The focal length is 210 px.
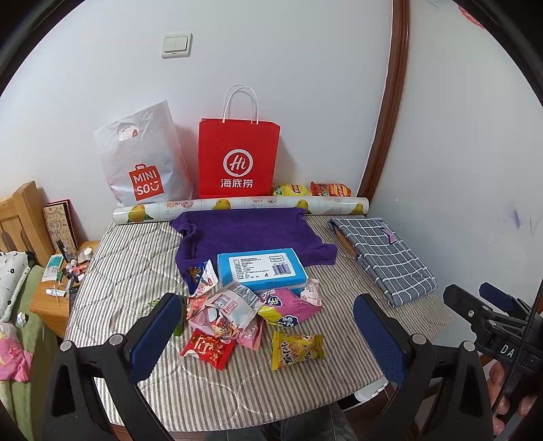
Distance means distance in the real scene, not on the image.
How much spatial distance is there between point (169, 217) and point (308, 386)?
1.707 ft

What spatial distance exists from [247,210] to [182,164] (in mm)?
236

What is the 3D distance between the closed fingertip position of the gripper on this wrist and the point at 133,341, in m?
0.087

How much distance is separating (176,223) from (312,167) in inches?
20.83

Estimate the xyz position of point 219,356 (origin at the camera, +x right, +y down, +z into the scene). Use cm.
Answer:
(-7.0, 17.8, 26.5)

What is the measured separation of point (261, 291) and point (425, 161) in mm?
697

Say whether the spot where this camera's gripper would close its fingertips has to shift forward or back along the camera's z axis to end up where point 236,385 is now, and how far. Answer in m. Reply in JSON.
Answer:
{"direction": "forward", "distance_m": 0.115}

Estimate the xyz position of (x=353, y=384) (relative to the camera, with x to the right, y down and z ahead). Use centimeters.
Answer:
(14.2, 24.4, 25.6)

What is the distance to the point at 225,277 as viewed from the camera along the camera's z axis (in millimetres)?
345

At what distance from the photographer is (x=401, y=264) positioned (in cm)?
50.0

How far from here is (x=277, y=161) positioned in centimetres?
71.2

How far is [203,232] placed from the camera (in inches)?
20.73

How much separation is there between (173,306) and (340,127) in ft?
2.635

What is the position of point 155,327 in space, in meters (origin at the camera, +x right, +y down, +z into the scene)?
(-0.050, 0.041, 0.077)

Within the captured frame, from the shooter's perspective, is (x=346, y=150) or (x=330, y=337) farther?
(x=346, y=150)

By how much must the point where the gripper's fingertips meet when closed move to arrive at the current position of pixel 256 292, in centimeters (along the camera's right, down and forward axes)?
(-1.9, 6.4, 22.2)

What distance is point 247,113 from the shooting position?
57.7cm

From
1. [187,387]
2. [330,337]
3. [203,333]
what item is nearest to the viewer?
[187,387]

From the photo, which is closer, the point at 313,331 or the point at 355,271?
the point at 313,331

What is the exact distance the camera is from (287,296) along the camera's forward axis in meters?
0.323

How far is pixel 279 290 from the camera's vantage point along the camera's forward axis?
0.331 meters

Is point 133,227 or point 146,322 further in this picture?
point 133,227

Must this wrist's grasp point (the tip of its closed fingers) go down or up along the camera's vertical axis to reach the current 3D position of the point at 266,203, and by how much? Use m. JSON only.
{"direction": "up", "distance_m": 0.130}

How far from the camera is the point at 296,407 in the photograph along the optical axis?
0.730 ft

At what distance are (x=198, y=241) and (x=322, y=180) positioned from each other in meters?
0.559

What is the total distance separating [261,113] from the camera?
58.9 cm

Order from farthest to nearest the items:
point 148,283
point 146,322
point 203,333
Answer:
point 148,283, point 203,333, point 146,322
